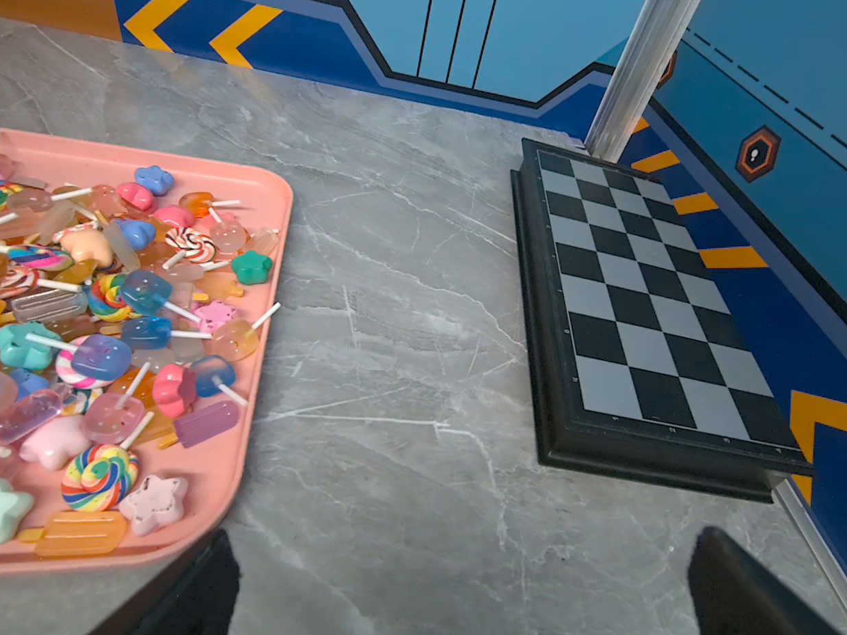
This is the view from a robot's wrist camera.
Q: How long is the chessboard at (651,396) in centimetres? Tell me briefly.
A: 28.6 cm.
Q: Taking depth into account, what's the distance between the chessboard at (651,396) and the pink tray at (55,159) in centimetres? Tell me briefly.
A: ~43.2 cm
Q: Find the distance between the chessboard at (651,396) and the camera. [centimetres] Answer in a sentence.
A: It's about 27.5 cm away.
